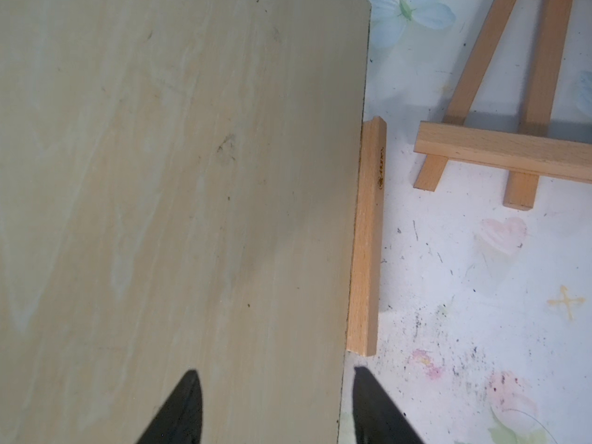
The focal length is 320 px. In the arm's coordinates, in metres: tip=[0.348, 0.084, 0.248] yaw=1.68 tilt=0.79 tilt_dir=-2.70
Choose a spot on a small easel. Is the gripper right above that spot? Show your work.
Small easel: at (583, 161)
Where the gripper would land: (335, 330)
Gap right in the image: about 0.191 m
Gap up in the image: about 0.120 m
Image right, in the arm's axes = (cos(yaw), sin(yaw)) = (cos(1.68), sin(1.68)) = (-0.109, 0.994)
Image up, in the arm's axes = (-sin(yaw), cos(yaw)) = (-0.994, -0.109)
Move = gap right * image right + gap up * image up = 0.191 * (-0.109, 0.994) + 0.120 * (-0.994, -0.109) = (-0.140, 0.177) m
Target = tip + move = (0.348, 0.084) + (-0.140, 0.177) = (0.208, 0.261) m
Length of the move = sqrt((-0.140)^2 + 0.177^2) = 0.226 m
Lined up (within 0.02 m)? 0.226 >= 0.02, so no
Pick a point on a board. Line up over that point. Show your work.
Board: at (91, 103)
Where the gripper would land: (335, 330)
Gap right in the image: about -0.070 m
Gap up in the image: about 0.091 m
Image right, in the arm's axes = (cos(yaw), sin(yaw)) = (cos(1.68), sin(1.68)) = (-0.109, 0.994)
Image up, in the arm's axes = (-sin(yaw), cos(yaw)) = (-0.994, -0.109)
Move = gap right * image right + gap up * image up = -0.070 * (-0.109, 0.994) + 0.091 * (-0.994, -0.109) = (-0.083, -0.079) m
Target = tip + move = (0.348, 0.084) + (-0.083, -0.079) = (0.265, 0.005) m
Length of the move = sqrt((-0.083)^2 + (-0.079)^2) = 0.115 m
Already lined up (within 0.02 m)? 0.115 >= 0.02, so no
